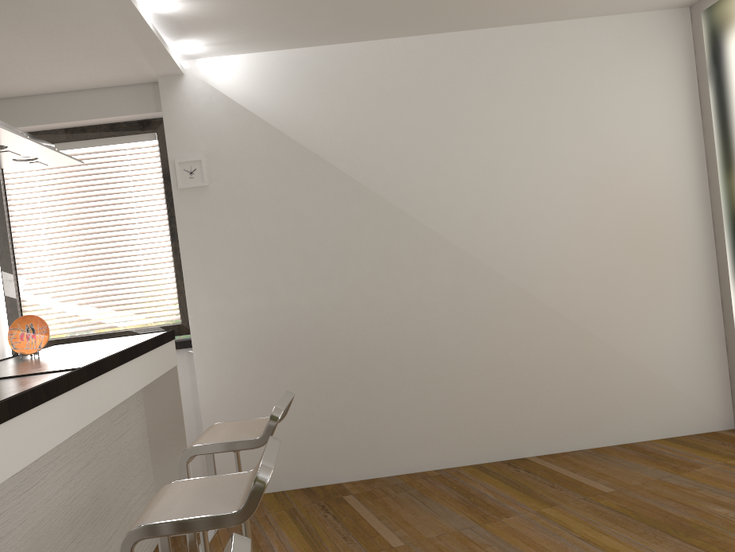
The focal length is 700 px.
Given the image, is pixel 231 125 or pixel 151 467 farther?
pixel 231 125

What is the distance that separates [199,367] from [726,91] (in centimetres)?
362

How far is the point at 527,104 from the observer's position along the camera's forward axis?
4513mm

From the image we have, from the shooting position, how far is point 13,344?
3.16 metres

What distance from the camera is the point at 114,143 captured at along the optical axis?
4634 mm

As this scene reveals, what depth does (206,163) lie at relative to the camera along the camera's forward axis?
4391 mm

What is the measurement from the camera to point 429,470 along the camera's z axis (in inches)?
177

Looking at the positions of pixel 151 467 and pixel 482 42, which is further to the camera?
pixel 482 42

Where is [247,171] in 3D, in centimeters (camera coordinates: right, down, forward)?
(-75, -65, 441)

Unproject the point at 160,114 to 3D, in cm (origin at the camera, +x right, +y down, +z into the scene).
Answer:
(-134, -104, 456)

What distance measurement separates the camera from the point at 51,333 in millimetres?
4644

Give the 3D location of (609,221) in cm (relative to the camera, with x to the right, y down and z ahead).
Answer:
(156, -35, 456)

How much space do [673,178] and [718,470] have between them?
183 cm

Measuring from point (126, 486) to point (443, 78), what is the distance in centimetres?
301

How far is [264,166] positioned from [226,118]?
38cm

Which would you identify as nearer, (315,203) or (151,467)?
(151,467)

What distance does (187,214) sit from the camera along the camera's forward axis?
439cm

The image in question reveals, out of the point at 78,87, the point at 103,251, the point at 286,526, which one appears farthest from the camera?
the point at 103,251

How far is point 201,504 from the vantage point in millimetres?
2020

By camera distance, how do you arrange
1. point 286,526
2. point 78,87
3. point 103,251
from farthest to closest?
point 103,251 → point 78,87 → point 286,526

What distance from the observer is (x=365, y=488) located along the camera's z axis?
14.1 feet

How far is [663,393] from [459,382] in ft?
4.39

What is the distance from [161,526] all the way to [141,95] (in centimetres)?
327
